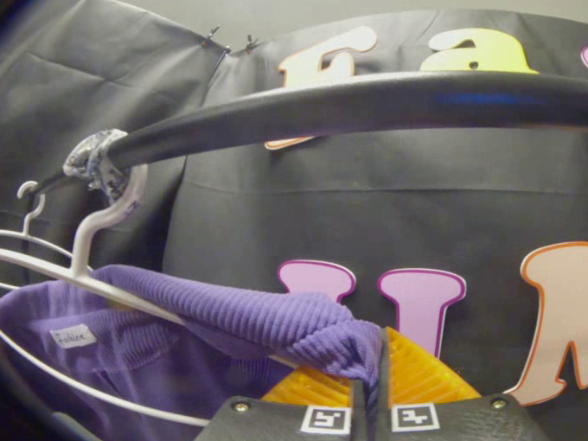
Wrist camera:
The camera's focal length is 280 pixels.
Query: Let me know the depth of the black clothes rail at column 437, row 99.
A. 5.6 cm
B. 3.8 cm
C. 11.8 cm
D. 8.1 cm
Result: A
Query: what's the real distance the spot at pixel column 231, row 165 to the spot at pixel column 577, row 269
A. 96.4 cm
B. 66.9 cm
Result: B
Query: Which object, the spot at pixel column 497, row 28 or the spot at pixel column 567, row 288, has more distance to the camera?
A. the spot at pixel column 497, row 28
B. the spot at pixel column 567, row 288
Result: A
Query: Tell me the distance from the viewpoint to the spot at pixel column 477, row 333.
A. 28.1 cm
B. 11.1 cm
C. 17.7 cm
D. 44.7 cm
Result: A
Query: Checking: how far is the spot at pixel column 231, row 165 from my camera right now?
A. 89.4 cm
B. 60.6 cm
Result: B
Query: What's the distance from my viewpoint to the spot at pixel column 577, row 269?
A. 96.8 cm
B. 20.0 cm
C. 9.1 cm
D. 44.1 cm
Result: B
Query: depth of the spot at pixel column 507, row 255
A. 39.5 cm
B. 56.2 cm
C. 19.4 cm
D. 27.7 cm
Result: D
